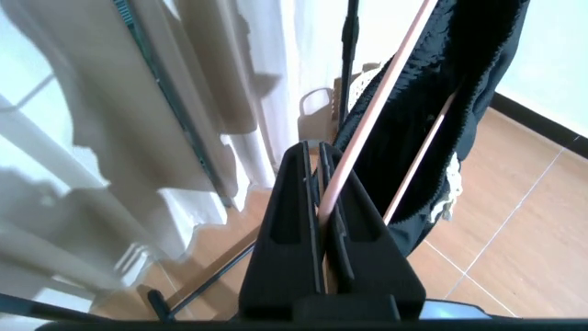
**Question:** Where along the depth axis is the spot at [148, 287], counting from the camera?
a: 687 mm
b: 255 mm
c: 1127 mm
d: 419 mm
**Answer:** c

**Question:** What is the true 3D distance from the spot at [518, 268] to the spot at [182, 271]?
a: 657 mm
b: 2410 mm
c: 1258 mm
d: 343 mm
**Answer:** c

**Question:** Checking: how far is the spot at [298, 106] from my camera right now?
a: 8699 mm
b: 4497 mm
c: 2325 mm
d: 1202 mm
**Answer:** d

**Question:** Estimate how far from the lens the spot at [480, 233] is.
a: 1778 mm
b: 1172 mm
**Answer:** b

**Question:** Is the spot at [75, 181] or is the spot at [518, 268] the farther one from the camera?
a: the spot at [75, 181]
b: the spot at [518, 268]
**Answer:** b

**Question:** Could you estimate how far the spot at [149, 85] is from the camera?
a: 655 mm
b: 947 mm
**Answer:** a

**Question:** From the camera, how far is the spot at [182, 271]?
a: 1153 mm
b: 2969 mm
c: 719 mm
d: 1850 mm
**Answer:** a

